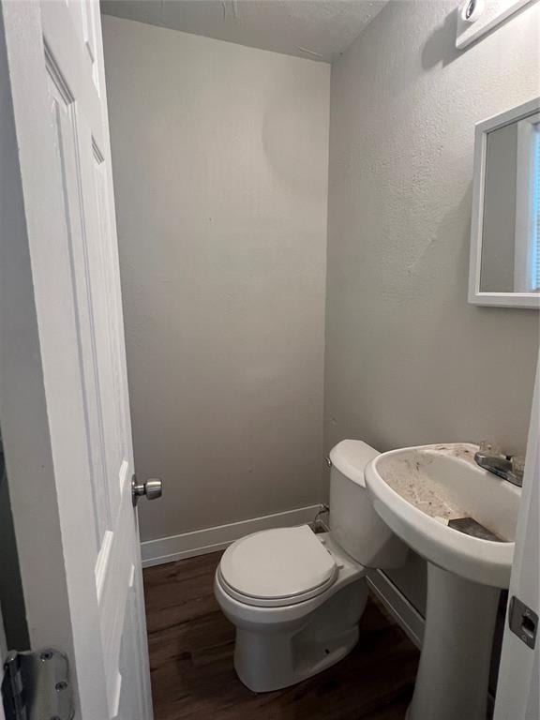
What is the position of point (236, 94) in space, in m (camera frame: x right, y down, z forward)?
(-0.15, -1.19, 1.65)

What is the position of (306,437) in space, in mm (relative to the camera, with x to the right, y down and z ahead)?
(202, 432, 2057)

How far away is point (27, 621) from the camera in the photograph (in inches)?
11.7

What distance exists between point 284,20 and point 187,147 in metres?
0.61

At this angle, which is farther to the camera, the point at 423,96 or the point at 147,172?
the point at 147,172

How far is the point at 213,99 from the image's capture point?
5.33 ft

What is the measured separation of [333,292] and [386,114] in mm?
768

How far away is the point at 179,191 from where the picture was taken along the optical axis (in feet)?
5.39

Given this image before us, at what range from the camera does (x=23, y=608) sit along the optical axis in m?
0.31

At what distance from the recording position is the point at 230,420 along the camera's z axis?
1896mm

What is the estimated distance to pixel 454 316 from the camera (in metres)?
1.20

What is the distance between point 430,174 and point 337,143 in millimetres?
696

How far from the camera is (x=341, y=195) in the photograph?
1757 millimetres

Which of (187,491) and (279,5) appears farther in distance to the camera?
(187,491)

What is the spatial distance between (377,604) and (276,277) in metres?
1.58

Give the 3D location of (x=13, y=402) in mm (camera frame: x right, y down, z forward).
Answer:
(-188, 31, 269)

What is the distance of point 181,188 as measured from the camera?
1644mm

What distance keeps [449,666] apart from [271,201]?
185cm

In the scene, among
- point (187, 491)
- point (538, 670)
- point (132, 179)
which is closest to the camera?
point (538, 670)

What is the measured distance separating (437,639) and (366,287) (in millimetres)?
1250

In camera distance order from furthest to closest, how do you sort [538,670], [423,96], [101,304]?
[423,96] > [101,304] > [538,670]

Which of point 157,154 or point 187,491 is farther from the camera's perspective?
point 187,491

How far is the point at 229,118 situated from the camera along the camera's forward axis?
1.66 meters
